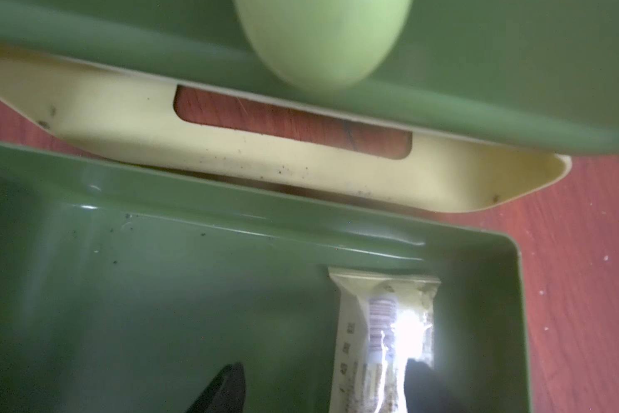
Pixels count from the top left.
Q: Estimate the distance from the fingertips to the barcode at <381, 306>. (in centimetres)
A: 3.8 centimeters
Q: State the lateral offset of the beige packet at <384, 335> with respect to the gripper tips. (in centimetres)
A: 2.4 centimeters right
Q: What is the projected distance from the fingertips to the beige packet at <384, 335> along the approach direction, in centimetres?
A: 2.2 centimeters
